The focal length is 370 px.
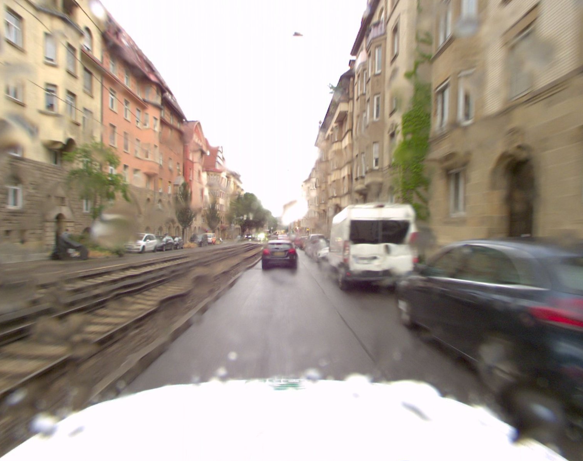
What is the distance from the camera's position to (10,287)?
982 centimetres

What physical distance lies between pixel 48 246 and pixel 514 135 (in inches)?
1061

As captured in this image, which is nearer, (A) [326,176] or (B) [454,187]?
(B) [454,187]

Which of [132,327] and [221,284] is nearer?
[132,327]

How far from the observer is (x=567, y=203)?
922 cm

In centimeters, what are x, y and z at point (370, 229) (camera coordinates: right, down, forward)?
(216, -2, 1054)

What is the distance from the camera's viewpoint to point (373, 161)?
26503 mm

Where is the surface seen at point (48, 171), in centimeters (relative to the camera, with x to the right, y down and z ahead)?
(-1688, -401, 2493)

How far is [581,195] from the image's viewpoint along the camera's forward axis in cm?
894

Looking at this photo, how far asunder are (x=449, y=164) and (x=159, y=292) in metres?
11.6

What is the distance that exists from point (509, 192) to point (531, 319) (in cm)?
1038

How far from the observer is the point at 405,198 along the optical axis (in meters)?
21.6

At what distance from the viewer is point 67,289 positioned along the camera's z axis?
1079 centimetres

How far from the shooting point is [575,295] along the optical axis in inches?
119

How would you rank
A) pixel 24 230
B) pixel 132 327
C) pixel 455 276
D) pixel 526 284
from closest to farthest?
pixel 526 284, pixel 455 276, pixel 132 327, pixel 24 230

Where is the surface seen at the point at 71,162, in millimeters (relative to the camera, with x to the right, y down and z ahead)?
(-14166, -4319, 23221)

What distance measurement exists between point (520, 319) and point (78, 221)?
31.7 metres

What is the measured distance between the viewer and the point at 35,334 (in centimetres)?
566

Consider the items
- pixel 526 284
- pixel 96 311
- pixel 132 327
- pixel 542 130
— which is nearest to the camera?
pixel 526 284

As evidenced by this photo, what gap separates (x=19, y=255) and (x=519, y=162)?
25989 millimetres

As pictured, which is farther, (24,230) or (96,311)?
(24,230)

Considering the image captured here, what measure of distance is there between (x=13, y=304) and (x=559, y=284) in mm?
9001

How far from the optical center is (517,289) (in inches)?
135
